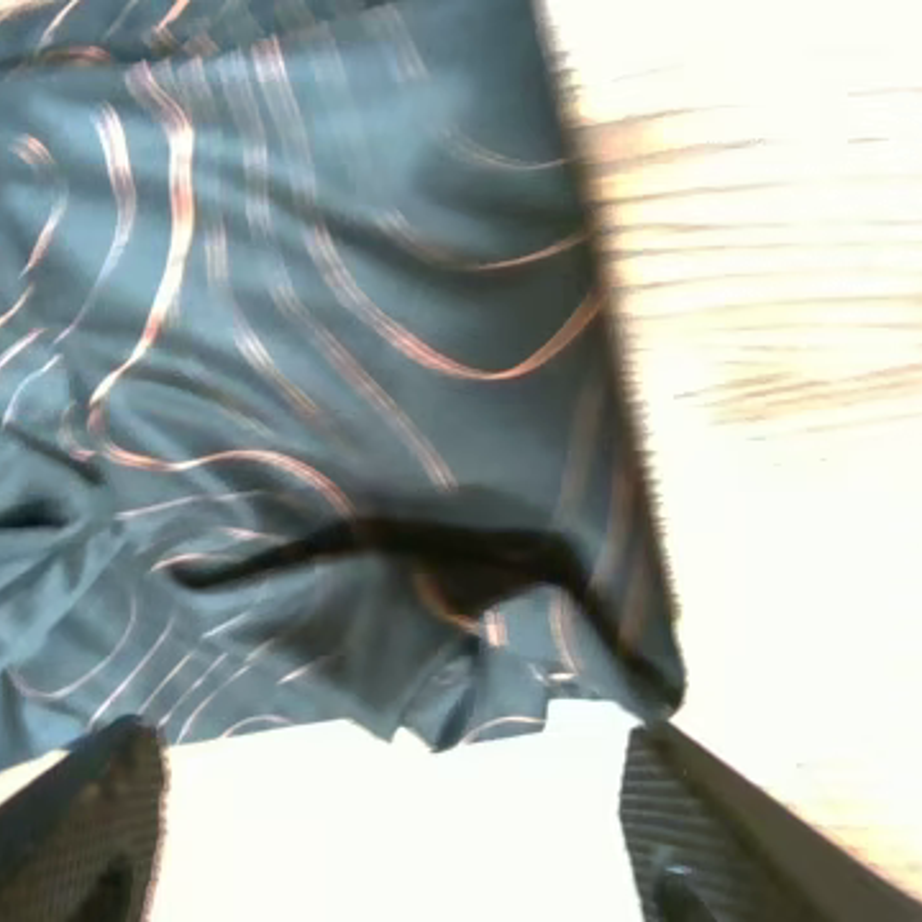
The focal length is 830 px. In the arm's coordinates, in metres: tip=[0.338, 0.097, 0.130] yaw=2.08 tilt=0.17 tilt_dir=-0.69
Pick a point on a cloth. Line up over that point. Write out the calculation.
Cloth: at (103, 375)
Spot straight below the gripper: (476, 352)
Gap right in the picture ≈ -0.099 m
Gap up in the picture ≈ -0.010 m
Picture right, in the arm's axes = (cos(yaw), sin(yaw)) = (cos(2.08), sin(2.08)) = (-0.487, 0.873)
Picture up, in the arm's axes = (-sin(yaw), cos(yaw)) = (-0.873, -0.487)
Move = gap right × picture right + gap up × picture up = -0.099 × (-0.487, 0.873) + (-0.010) × (-0.873, -0.487) = (0.057, -0.082) m
Target = tip + move = (0.338, 0.097) + (0.057, -0.082) = (0.395, 0.015) m
Length of the move = √(0.057² + (-0.082)²) = 0.100 m
Lined up to begin with (within 0.02 m)? 0.100 ≥ 0.02, so no
